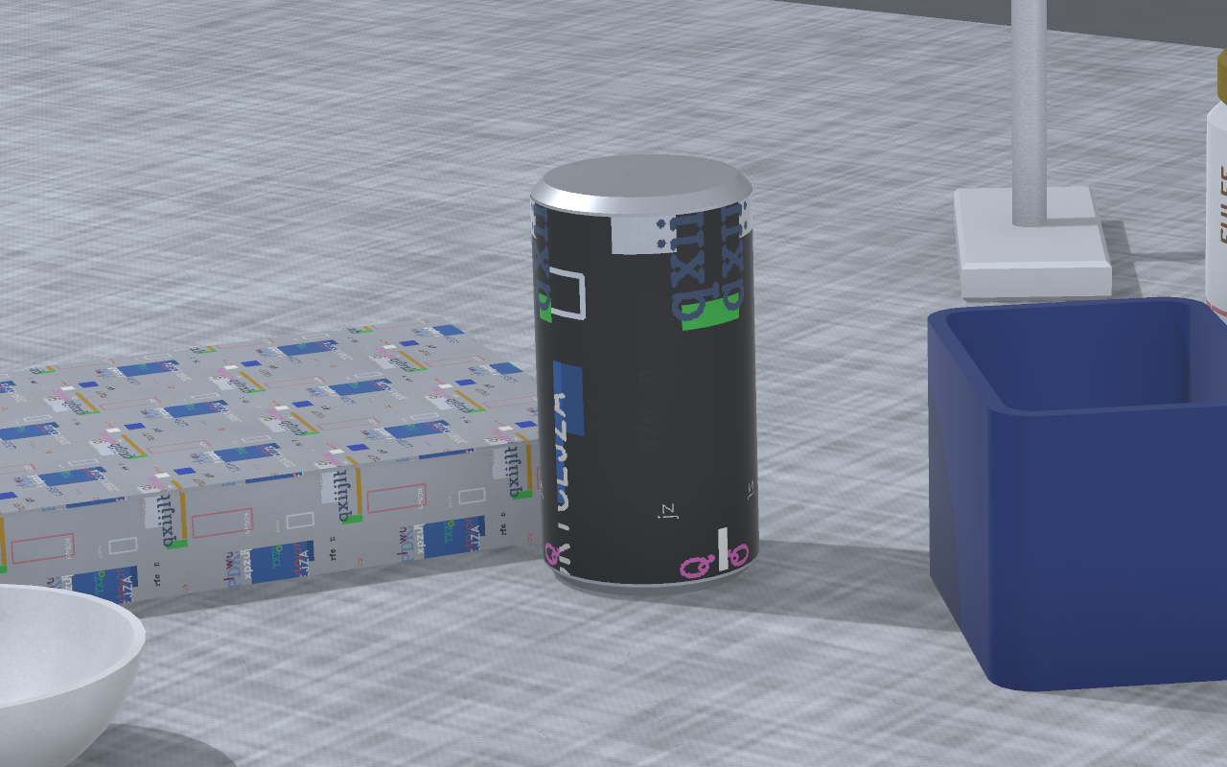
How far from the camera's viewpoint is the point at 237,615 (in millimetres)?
1275

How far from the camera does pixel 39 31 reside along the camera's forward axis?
2.196 metres

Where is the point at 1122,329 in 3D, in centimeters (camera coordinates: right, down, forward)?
(15.3, -1.6, 128.7)

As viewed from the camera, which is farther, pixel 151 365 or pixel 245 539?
pixel 151 365

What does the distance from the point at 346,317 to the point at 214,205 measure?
206 mm

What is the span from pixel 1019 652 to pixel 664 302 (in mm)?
153

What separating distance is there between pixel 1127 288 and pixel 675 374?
404 mm

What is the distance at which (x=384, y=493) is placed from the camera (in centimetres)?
131.3

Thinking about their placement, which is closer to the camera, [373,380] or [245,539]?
[245,539]

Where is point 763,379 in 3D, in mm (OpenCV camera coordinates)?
(53, -2, 1512)

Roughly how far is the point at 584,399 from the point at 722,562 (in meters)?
0.066

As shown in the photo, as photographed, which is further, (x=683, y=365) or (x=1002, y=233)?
(x=1002, y=233)

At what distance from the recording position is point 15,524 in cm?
127.1

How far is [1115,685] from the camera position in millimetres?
1192

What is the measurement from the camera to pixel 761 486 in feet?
4.549

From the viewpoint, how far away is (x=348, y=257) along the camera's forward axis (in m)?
1.705

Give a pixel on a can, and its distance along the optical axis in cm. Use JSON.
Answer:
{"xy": [645, 373], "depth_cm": 125.9}

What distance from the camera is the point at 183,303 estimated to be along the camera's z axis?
164.1 centimetres
